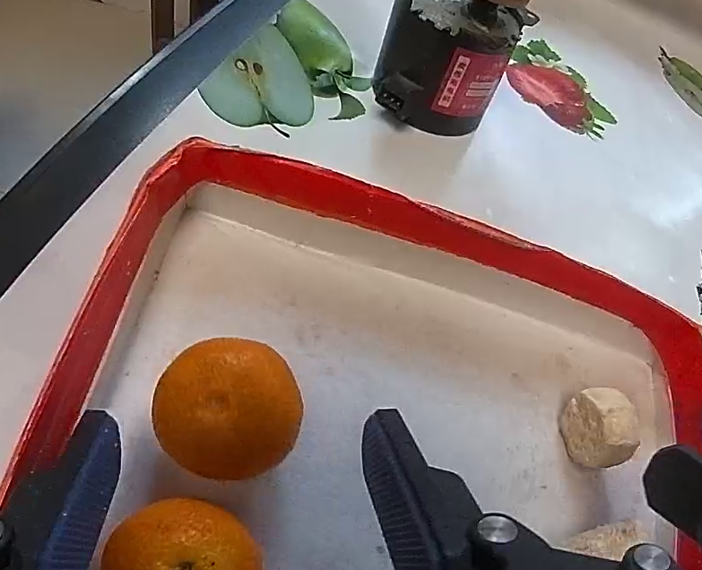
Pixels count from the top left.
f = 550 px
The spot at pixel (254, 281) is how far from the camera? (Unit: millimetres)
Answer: That's 168 mm.
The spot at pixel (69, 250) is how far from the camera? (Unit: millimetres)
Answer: That's 145 mm.
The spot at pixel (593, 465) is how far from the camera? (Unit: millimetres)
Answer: That's 159 mm.
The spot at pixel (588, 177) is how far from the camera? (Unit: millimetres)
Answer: That's 261 mm.
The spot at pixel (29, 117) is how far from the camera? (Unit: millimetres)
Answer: That's 1169 mm.
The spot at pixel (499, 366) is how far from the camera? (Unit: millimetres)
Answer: That's 179 mm.
